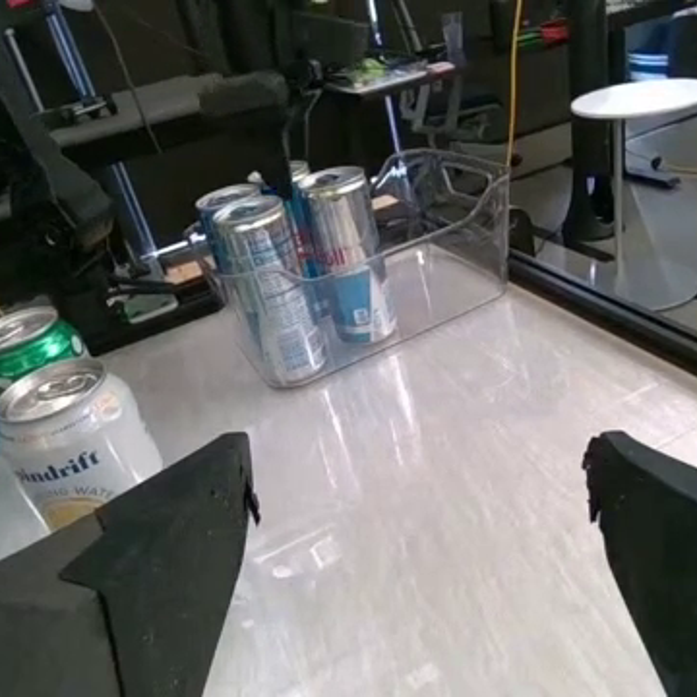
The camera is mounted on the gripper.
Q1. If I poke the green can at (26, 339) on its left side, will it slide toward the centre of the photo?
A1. yes

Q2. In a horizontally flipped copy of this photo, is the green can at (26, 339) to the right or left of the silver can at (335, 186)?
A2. right

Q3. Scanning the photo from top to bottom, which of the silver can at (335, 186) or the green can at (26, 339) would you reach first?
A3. the silver can

